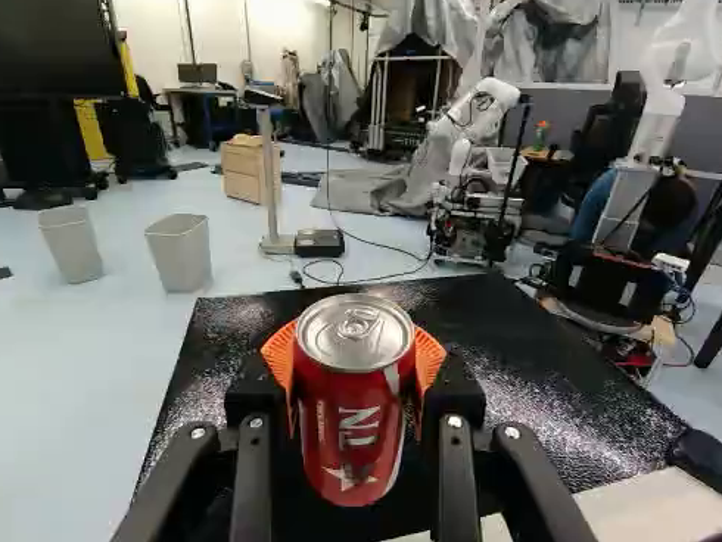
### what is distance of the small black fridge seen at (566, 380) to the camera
1.2 ft.

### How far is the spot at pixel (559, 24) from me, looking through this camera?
11.6 ft.

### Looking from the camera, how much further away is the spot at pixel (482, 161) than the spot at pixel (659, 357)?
4.4 ft.

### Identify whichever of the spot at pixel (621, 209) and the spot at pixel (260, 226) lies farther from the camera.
The spot at pixel (260, 226).

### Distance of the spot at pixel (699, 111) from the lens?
8.3 ft.

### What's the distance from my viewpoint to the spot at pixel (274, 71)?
26.1 ft.

